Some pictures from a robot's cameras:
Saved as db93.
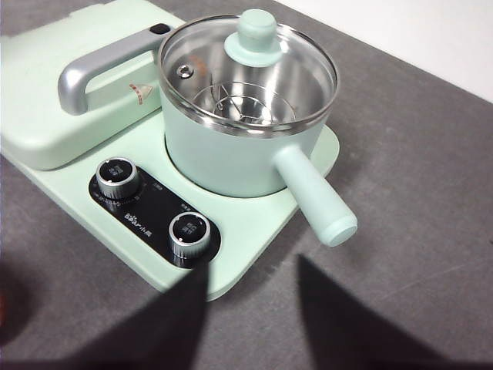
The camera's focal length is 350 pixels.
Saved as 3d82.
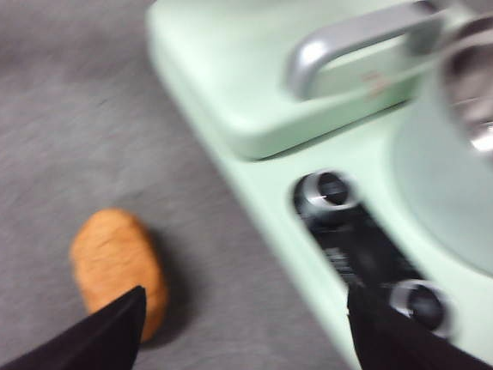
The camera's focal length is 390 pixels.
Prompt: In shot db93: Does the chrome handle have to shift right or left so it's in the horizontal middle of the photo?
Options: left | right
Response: right

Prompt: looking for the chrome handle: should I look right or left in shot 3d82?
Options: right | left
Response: right

